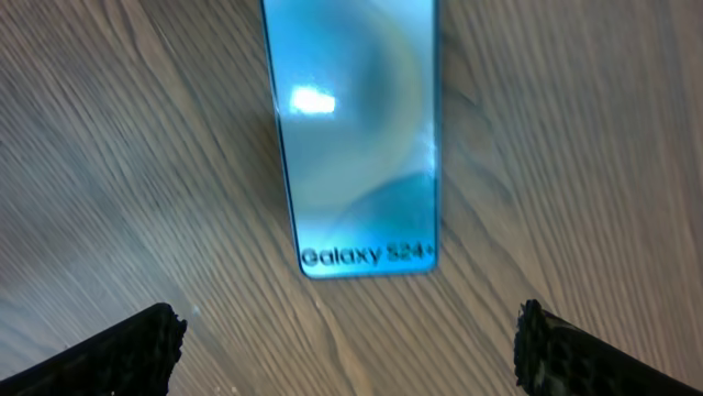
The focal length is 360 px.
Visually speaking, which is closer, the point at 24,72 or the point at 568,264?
the point at 24,72

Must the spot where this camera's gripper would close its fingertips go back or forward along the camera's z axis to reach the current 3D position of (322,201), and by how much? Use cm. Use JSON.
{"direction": "forward", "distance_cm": 8.4}

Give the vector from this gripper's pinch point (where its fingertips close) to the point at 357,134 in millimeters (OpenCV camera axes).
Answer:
(3, -64, 73)

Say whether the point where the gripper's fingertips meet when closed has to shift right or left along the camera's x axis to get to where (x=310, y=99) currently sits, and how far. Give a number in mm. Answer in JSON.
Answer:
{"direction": "left", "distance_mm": 18}

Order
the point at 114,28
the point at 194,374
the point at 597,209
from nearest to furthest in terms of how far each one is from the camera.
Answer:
the point at 114,28 → the point at 597,209 → the point at 194,374

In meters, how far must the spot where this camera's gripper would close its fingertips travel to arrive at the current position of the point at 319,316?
0.125

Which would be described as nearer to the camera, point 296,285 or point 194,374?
point 296,285

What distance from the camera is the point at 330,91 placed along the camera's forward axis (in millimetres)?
162

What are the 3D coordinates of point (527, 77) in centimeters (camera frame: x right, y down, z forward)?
(8.3, -5.7, 16.8)

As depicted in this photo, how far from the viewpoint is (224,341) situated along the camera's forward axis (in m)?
0.220

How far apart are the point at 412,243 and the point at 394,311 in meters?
0.051

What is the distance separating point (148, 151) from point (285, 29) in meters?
0.093

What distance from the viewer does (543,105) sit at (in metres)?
0.172

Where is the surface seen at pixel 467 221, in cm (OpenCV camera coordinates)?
(6.2, 1.2, 19.2)

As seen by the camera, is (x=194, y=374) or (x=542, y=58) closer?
(x=542, y=58)

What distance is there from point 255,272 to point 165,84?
0.108 metres

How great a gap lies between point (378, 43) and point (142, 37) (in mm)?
109

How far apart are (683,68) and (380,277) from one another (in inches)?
7.07

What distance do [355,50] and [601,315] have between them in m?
0.208

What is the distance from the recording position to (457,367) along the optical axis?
22.5 cm

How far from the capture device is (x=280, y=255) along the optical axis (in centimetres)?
20.0

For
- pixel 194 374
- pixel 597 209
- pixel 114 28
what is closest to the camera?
pixel 114 28

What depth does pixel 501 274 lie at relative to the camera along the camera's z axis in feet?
0.666

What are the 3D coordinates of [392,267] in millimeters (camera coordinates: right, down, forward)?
(21, 37, 190)

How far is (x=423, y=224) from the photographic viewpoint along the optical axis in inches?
7.16

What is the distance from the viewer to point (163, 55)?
0.166 m

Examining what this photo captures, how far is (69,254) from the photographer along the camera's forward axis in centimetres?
20.1
